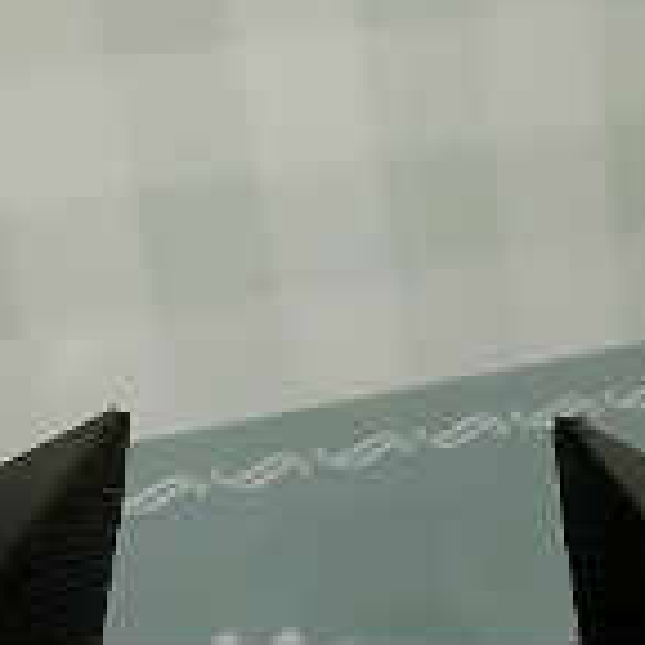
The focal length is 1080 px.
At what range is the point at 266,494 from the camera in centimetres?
35.3

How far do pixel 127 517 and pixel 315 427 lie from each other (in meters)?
0.07

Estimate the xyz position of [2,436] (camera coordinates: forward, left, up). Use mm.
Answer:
(332, 97, -35)

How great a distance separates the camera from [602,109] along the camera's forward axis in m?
0.35

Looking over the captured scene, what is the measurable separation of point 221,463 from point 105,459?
239mm

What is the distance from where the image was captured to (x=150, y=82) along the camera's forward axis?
1.046 feet

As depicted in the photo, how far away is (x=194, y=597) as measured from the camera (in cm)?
35.5

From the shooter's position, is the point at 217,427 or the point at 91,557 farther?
the point at 217,427

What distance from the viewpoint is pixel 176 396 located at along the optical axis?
34.1 cm

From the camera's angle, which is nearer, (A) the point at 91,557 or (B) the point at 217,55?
(A) the point at 91,557

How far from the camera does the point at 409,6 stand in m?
0.33

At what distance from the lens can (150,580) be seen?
351 mm

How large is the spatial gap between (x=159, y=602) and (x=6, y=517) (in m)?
0.27

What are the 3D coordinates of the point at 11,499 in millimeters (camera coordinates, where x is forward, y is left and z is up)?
(95, 27, -15)

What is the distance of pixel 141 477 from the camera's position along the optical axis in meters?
0.34

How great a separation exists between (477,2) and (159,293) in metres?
0.14

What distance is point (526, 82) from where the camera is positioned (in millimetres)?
342

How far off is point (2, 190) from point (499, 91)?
156 mm

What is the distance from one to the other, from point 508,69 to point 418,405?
0.11 meters

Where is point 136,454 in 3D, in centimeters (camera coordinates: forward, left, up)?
(34.3, 5.8, -4.2)

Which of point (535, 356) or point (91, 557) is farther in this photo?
point (535, 356)
